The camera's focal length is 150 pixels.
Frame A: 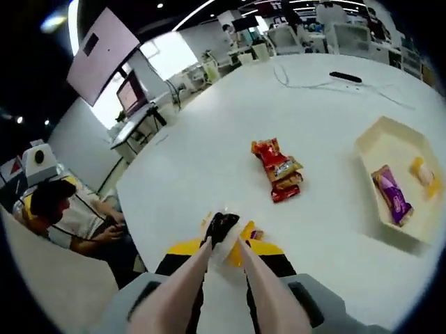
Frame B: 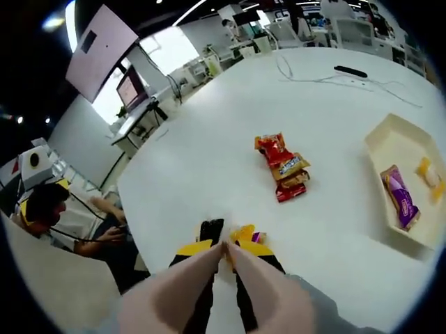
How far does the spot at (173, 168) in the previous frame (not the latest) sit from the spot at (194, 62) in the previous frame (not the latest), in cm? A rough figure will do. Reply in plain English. Close to 540 cm.
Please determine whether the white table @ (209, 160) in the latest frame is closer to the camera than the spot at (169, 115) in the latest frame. yes
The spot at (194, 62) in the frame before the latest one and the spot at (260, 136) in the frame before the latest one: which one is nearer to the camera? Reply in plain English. The spot at (260, 136) in the frame before the latest one.
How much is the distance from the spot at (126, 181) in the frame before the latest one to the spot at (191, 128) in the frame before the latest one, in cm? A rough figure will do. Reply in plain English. ~31 cm
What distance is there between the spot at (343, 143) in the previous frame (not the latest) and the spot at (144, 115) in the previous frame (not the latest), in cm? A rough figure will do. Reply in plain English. I'd say 76 cm.
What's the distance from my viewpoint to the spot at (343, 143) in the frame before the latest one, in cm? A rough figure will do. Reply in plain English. Maybe 18 cm.
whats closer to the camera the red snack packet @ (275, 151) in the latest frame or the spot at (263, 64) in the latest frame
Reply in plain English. The red snack packet @ (275, 151) in the latest frame sits closer.
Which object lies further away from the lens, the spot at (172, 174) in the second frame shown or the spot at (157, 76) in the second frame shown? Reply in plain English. The spot at (157, 76) in the second frame shown is further.
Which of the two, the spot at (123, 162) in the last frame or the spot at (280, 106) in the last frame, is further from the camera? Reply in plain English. I think the spot at (123, 162) in the last frame.
